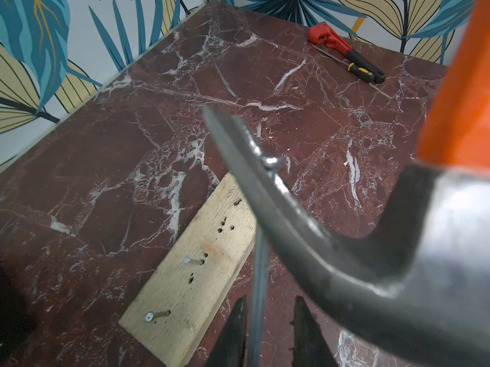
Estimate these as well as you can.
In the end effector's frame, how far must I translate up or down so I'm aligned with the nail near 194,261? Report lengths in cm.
It's 9.8 cm down in the gripper's frame.
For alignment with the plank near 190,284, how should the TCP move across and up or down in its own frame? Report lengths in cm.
Go 8.8 cm left and 11.1 cm down.
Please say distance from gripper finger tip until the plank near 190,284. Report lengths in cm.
It's 17.5 cm.
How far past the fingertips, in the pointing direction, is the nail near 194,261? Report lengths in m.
Approx. 0.120 m.
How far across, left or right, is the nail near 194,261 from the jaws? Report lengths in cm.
8.7 cm left, approximately.
